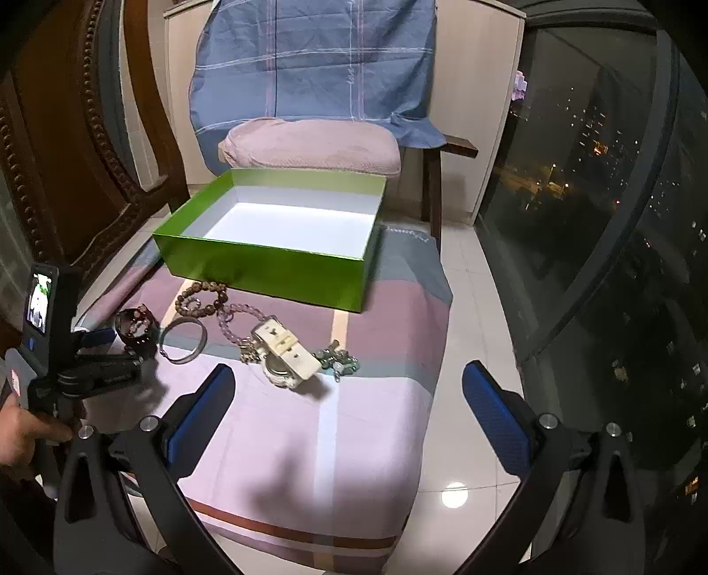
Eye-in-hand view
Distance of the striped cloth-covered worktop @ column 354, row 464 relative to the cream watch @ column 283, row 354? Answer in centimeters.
Roughly 10 cm.
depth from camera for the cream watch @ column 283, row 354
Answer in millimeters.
Looks like 192 mm.
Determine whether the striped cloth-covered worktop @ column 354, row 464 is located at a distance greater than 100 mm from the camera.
yep
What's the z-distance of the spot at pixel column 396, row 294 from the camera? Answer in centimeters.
It's roughly 30 cm from the lens.
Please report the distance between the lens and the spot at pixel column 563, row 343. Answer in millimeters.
It's about 533 mm away.
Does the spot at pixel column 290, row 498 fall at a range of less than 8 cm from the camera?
nope
